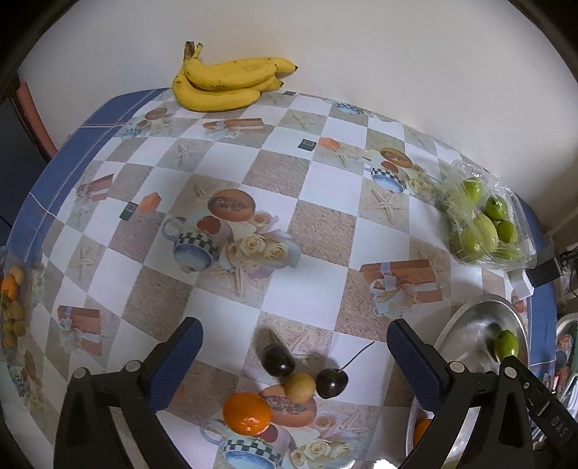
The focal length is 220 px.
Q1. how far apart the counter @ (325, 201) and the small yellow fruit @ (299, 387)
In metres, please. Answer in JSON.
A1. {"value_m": 0.185}

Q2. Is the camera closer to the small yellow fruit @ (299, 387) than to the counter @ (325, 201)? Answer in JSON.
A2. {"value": true}

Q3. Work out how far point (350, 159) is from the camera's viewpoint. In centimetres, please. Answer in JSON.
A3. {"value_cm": 26.9}

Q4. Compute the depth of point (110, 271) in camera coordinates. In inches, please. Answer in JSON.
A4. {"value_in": 7.3}

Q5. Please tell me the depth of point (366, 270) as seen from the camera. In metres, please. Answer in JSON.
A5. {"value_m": 0.210}

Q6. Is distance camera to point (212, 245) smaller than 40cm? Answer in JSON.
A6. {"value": true}

